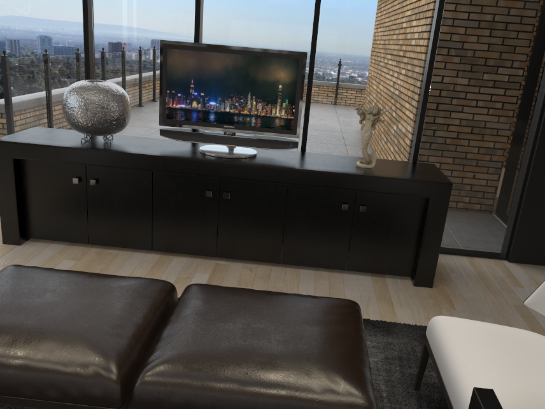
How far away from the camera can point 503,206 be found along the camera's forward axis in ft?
14.6

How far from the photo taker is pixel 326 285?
374cm

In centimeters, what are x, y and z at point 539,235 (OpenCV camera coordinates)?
(208, 24, 438)

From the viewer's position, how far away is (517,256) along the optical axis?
4.44 metres

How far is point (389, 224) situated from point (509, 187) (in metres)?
1.23

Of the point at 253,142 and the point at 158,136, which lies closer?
the point at 253,142

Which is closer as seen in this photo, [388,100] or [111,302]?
[111,302]

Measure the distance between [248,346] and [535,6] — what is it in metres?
3.40

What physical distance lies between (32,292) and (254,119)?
2090 millimetres

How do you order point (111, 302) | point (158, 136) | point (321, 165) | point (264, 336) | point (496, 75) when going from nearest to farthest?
point (264, 336) < point (111, 302) < point (321, 165) < point (496, 75) < point (158, 136)

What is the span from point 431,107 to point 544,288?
7.18 feet

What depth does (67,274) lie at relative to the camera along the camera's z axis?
2.46 metres

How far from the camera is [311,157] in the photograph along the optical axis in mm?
4093

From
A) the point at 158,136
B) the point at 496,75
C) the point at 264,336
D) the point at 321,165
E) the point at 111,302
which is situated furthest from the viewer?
the point at 158,136

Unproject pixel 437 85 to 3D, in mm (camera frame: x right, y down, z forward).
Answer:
(1220, -876, 4238)

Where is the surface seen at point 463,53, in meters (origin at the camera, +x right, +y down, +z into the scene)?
(1.38, -1.09, 4.17)

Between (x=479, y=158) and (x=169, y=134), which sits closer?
(x=169, y=134)

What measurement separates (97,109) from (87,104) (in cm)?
7

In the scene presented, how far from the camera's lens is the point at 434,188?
12.0 ft

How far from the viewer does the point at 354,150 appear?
174 inches

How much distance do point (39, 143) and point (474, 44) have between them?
3107 millimetres

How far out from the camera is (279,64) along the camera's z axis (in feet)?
12.5

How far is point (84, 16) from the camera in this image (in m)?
4.24
